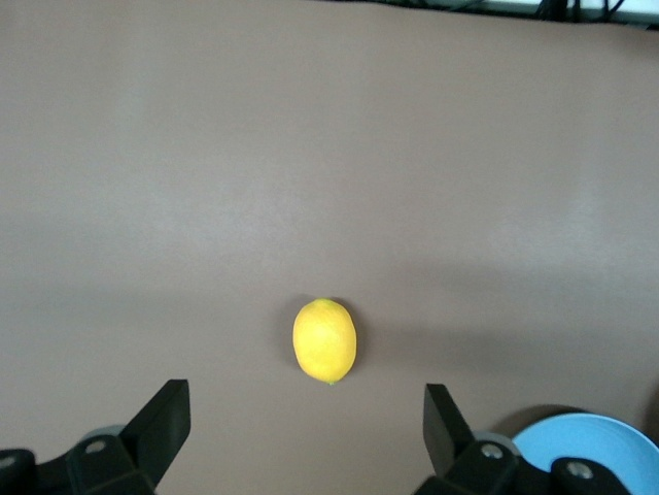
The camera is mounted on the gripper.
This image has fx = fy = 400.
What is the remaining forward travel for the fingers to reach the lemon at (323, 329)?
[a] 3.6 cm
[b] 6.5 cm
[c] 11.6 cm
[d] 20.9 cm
d
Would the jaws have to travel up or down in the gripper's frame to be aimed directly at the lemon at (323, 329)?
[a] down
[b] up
a
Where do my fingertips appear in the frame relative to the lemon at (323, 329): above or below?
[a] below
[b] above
a
